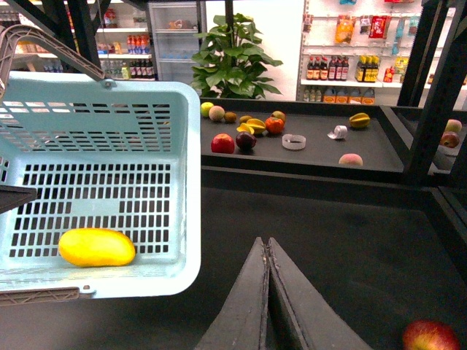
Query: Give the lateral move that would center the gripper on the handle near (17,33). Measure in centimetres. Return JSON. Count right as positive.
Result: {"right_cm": -21.5}
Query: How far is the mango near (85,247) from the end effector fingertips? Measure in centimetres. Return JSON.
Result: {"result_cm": 41.5}
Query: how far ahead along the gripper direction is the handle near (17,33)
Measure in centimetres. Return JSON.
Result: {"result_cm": 23.1}
